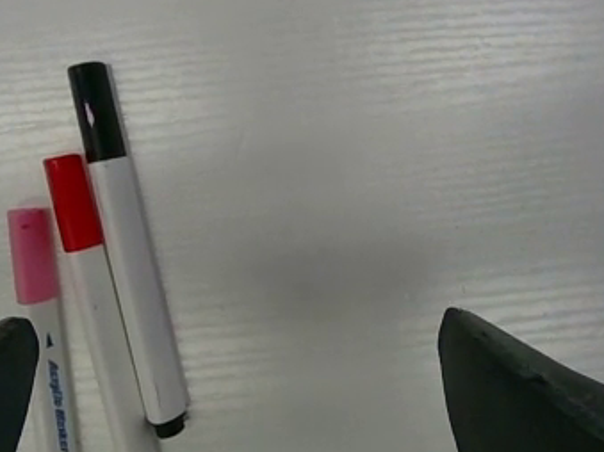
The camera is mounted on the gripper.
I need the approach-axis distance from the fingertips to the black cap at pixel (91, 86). 9.7 cm forward.
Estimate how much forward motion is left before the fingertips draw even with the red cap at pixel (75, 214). About 7.1 cm along the axis.
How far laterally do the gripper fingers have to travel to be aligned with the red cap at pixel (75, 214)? Roughly 5.3 cm to the left for the red cap at pixel (75, 214).
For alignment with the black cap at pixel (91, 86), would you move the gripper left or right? The black cap at pixel (91, 86)? left.
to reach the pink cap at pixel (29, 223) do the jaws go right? Nope
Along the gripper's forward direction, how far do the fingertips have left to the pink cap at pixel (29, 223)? 7.0 cm more.
